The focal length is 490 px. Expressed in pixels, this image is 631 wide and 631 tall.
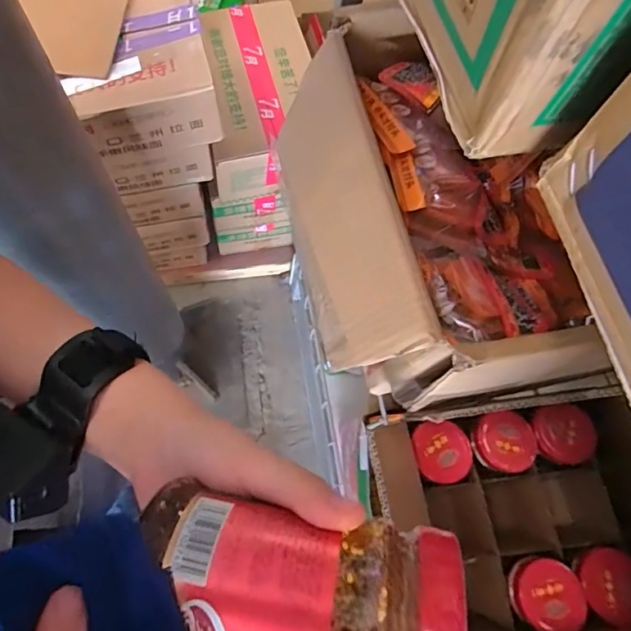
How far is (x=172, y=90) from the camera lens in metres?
0.610

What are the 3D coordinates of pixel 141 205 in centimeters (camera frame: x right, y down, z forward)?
(-33.8, -21.5, 89.9)

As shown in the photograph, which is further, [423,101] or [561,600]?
[561,600]

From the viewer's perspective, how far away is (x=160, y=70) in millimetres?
621

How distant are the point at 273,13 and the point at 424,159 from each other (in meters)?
0.701

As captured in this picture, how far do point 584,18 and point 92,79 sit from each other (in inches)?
24.96

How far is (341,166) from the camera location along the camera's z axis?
0.468m

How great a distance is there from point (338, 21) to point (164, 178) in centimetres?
47.7

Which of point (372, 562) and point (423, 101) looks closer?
point (372, 562)

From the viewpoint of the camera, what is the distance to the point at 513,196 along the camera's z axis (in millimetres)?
487

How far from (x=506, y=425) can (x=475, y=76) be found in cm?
45.8

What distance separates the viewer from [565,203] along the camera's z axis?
206 millimetres

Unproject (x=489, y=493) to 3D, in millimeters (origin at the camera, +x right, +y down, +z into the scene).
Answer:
(221, 225, 698)

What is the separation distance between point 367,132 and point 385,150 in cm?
4.5

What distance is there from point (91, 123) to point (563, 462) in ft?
2.312

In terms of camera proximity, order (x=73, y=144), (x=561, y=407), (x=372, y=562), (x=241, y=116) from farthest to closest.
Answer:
(x=241, y=116) → (x=561, y=407) → (x=73, y=144) → (x=372, y=562)

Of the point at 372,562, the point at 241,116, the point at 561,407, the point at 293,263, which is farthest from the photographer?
the point at 293,263

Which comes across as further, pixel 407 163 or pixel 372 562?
pixel 407 163

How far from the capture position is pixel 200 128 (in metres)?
0.707

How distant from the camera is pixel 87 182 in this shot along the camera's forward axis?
468 millimetres

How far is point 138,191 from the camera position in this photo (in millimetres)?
853

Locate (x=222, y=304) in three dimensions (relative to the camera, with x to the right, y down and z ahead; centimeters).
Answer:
(-25.7, -3.4, 131.3)

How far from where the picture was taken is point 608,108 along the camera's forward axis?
170mm
